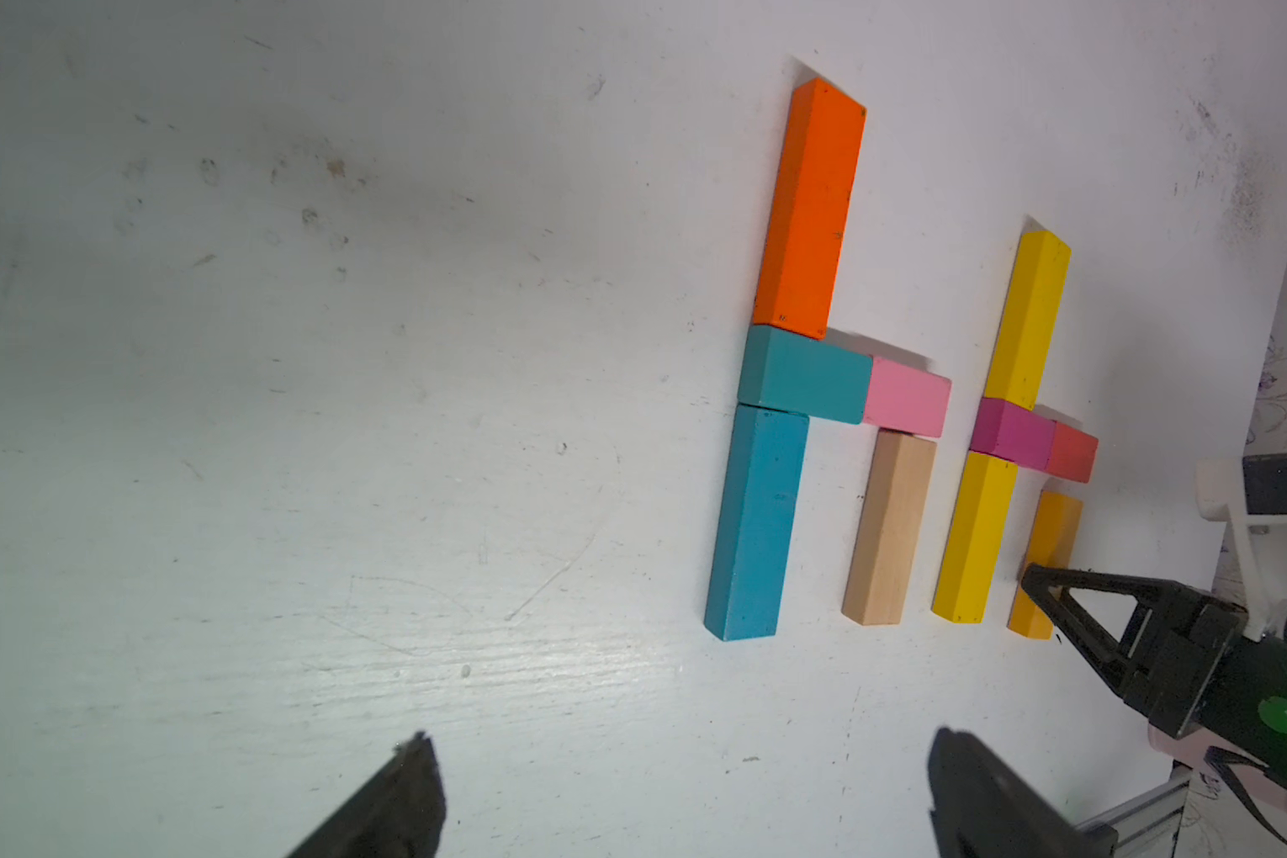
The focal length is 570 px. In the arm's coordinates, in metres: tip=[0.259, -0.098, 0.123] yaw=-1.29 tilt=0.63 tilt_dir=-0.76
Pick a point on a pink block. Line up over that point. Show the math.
Pink block: pixel (909, 395)
Where the gripper would land: (518, 552)
Error right in the image ≈ 0.181 m
Error up in the image ≈ 0.042 m
Image right, in the arm's axes = (cos(yaw), sin(yaw)) = (cos(-1.29), sin(-1.29)) = (0.277, -0.961)
Image up, in the arm's axes = (-sin(yaw), cos(yaw)) = (0.961, 0.277)
Move = error right × image right + error up × image up = 0.181 × (0.277, -0.961) + 0.042 × (0.961, 0.277) = (0.090, -0.162) m
Target = tip + move = (0.259, -0.098) + (0.090, -0.162) = (0.349, -0.260) m
Length of the move = √(0.090² + (-0.162)²) = 0.185 m
Lined up already (within 0.02 m)? 0.185 ≥ 0.02, so no
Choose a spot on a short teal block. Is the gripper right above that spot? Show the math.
Short teal block: pixel (808, 378)
Where the gripper would land: (518, 552)
Error right in the image ≈ 0.116 m
Error up in the image ≈ 0.051 m
Image right, in the arm's axes = (cos(yaw), sin(yaw)) = (cos(-1.29), sin(-1.29)) = (0.277, -0.961)
Image up, in the arm's axes = (-sin(yaw), cos(yaw)) = (0.961, 0.277)
Move = error right × image right + error up × image up = 0.116 × (0.277, -0.961) + 0.051 × (0.961, 0.277) = (0.081, -0.097) m
Target = tip + move = (0.259, -0.098) + (0.081, -0.097) = (0.340, -0.195) m
Length of the move = √(0.081² + (-0.097)²) = 0.126 m
Lined up (within 0.02 m)? 0.126 ≥ 0.02, so no
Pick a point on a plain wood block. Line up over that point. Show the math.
Plain wood block: pixel (903, 455)
Where the gripper would land: (518, 552)
Error right in the image ≈ 0.180 m
Error up in the image ≈ 0.015 m
Image right, in the arm's axes = (cos(yaw), sin(yaw)) = (cos(-1.29), sin(-1.29)) = (0.277, -0.961)
Image up, in the arm's axes = (-sin(yaw), cos(yaw)) = (0.961, 0.277)
Move = error right × image right + error up × image up = 0.180 × (0.277, -0.961) + 0.015 × (0.961, 0.277) = (0.064, -0.169) m
Target = tip + move = (0.259, -0.098) + (0.064, -0.169) = (0.323, -0.267) m
Length of the move = √(0.064² + (-0.169)²) = 0.181 m
Lined up already (within 0.02 m)? 0.181 ≥ 0.02, so no
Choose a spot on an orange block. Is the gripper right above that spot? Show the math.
Orange block: pixel (825, 115)
Where the gripper would land: (518, 552)
Error right in the image ≈ 0.121 m
Error up in the image ≈ 0.145 m
Image right, in the arm's axes = (cos(yaw), sin(yaw)) = (cos(-1.29), sin(-1.29)) = (0.277, -0.961)
Image up, in the arm's axes = (-sin(yaw), cos(yaw)) = (0.961, 0.277)
Move = error right × image right + error up × image up = 0.121 × (0.277, -0.961) + 0.145 × (0.961, 0.277) = (0.173, -0.076) m
Target = tip + move = (0.259, -0.098) + (0.173, -0.076) = (0.432, -0.174) m
Length of the move = √(0.173² + (-0.076)²) = 0.189 m
Lined up (within 0.02 m)? 0.189 ≥ 0.02, so no
